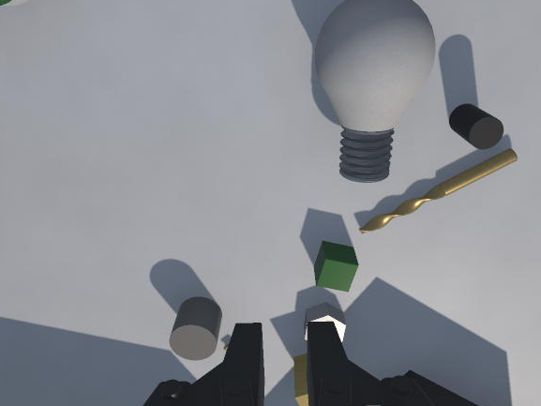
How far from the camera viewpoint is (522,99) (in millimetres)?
221

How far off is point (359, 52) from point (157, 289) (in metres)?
0.200

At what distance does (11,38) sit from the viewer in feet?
0.703

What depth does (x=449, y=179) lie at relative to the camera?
0.238 metres

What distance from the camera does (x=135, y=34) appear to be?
21.2cm

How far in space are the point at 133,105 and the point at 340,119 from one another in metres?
0.112

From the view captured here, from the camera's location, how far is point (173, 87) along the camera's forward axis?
0.223 metres

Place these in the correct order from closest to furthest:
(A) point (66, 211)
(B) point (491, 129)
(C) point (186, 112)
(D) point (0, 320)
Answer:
(B) point (491, 129)
(C) point (186, 112)
(A) point (66, 211)
(D) point (0, 320)

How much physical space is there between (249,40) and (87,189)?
12.9 cm

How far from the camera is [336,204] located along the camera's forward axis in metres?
0.251

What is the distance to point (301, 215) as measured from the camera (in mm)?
254

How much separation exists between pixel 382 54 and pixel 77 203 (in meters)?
0.194

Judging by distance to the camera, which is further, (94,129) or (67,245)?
(67,245)

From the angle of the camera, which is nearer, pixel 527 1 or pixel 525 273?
pixel 527 1

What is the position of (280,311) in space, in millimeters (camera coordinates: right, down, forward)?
(7, 75, 288)

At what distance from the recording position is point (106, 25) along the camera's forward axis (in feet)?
0.690

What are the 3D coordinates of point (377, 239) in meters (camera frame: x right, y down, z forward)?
(0.067, 0.023, 0.261)
